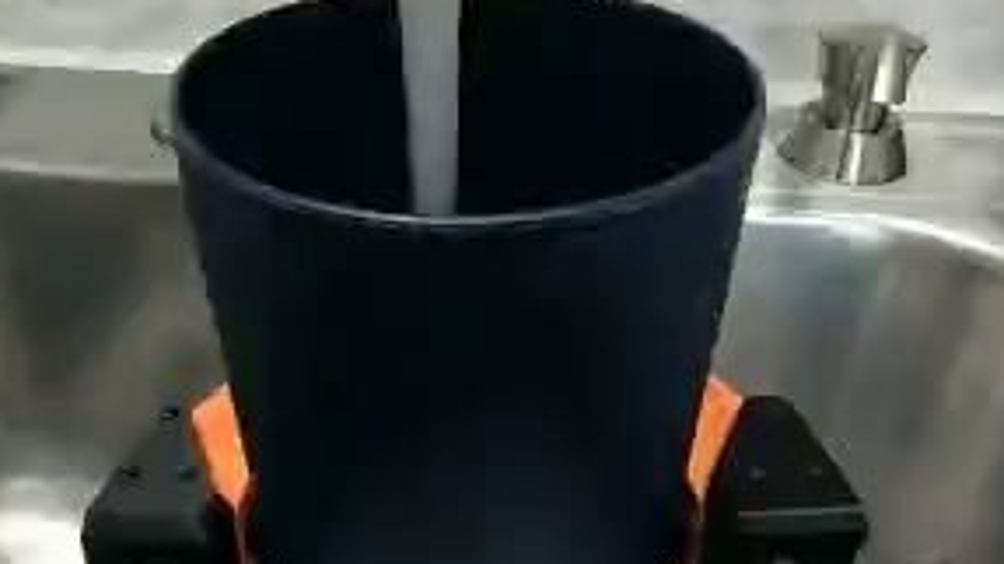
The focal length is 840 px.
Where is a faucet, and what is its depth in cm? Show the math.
Position in the image: (844, 134)
Opposite edges: (838, 179), (865, 27)
Apparent span = √((865 − 838)² + (179 − 27)²) = 154 px
Real span ≈ 6.3 cm
Distance = focal length × real span / apparent span = 840 × 6.3 / 154 = 34.4 cm
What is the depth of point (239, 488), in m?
0.139
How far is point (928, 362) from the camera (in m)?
0.328
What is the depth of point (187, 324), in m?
0.394
